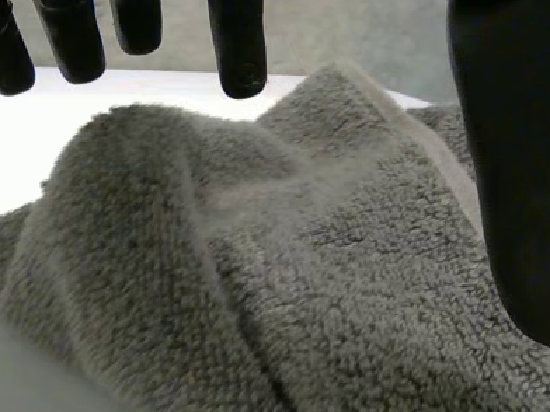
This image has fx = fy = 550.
The point at (432,23) from the point at (202,98), distance? Answer in metres.
~0.568 m
Please tell me the depth of the point at (403,28) as seen from the camera. Answer in metres.
~0.975 m
Give me the depth of the point at (202,98). Answer in metres.
~0.624 m
Estimate the distance that separates the point at (177,48) and the point at (403,28). Answer in metres.
~0.427 m
Depth order question: does the point at (286,0) come after the point at (178,97) going away from the camera? True or false?
true
Straight-line distance, the point at (286,0) to the point at (178,97)? Answer in metres.
~0.304 m
